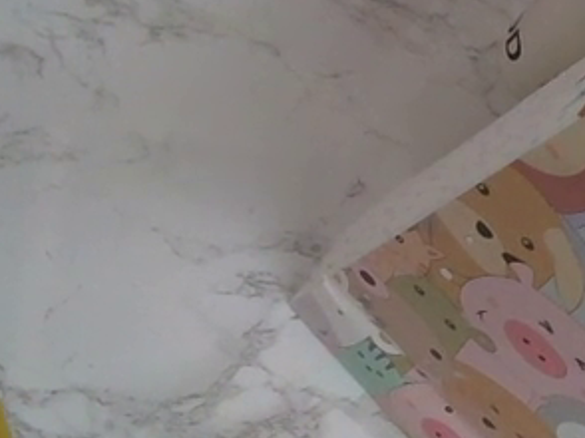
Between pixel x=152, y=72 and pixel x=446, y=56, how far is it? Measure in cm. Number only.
19.0
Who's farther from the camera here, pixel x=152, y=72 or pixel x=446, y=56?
pixel x=446, y=56
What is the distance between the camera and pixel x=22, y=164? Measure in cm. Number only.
38.8
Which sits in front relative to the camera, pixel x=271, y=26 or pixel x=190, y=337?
pixel x=190, y=337
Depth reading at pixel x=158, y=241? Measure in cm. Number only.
39.7
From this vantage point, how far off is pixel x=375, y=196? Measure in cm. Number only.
44.4
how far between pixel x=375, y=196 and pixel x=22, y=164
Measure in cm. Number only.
18.7
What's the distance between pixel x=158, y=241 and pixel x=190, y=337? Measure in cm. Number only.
5.0
